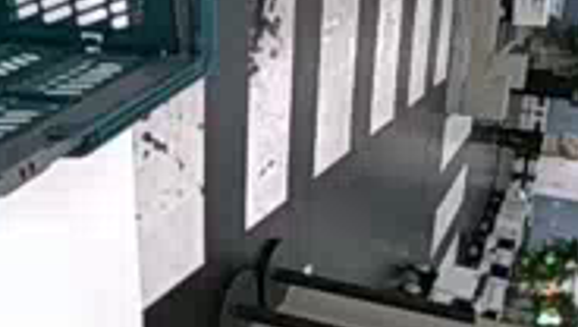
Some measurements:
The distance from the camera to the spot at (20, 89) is 0.37 metres.
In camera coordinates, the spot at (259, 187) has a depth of 2.78 metres.
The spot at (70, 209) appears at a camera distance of 0.55 metres.
